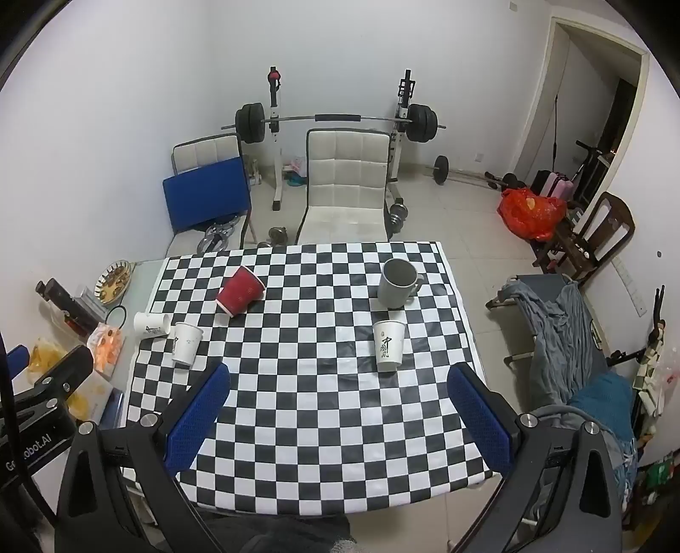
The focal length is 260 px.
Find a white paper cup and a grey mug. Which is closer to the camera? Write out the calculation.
White paper cup: pixel (388, 333), depth: about 53.9 cm
Grey mug: pixel (400, 279), depth: about 63.2 cm
Comparison: 53.9 < 63.2
Closer to the camera: white paper cup
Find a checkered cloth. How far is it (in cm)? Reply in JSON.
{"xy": [313, 431], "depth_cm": 47.6}
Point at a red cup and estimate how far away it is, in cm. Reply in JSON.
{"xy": [244, 286], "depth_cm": 59.5}
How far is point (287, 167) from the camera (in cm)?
218.4
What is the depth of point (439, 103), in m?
1.812
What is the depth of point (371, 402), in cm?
51.5
